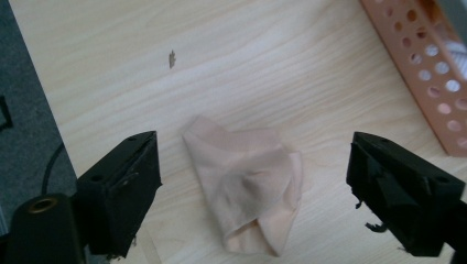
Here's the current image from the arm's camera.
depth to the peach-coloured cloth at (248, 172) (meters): 0.200
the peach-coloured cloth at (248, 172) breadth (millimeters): 85
